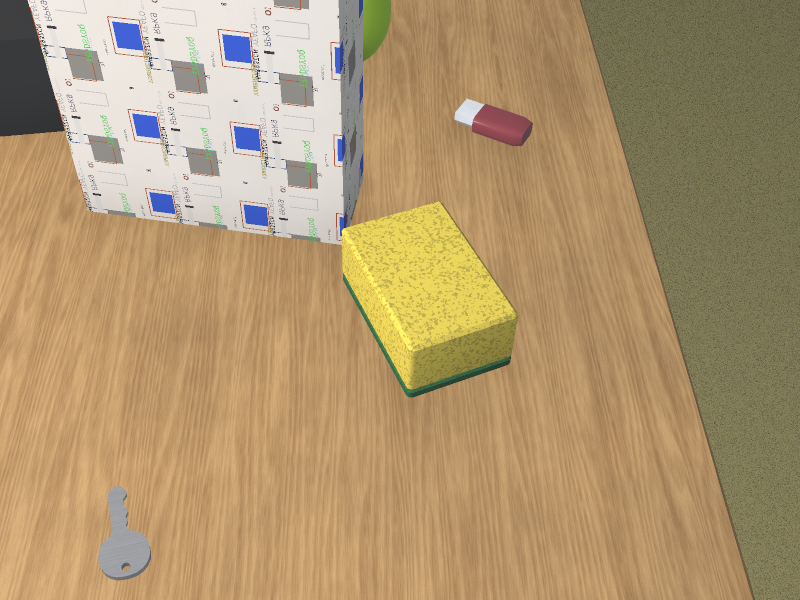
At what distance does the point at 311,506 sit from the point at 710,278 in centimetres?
149.1

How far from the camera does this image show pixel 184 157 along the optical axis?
552 mm

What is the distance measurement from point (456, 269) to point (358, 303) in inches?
2.49

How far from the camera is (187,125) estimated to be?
0.534m

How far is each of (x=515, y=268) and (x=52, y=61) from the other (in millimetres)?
277

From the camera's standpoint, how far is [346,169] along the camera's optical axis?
1.813 feet

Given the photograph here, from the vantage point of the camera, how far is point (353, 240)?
0.529m

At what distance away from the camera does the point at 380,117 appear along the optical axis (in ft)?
2.187

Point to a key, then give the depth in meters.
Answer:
(122,543), 0.448 meters

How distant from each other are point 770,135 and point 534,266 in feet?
5.646

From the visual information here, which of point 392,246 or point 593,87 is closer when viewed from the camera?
point 392,246

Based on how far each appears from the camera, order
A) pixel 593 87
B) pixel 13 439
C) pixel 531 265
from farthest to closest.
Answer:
pixel 593 87, pixel 531 265, pixel 13 439

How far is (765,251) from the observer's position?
1.870m

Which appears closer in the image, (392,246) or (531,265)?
(392,246)

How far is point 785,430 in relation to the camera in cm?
159.4

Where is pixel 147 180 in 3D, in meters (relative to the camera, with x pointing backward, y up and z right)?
(-0.570, 0.069, -0.146)

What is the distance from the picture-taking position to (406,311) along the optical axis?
496 mm

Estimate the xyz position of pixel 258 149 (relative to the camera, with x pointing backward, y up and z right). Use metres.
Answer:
(-0.539, 0.082, -0.077)

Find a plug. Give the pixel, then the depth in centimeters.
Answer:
(494, 122), 64.5 centimeters
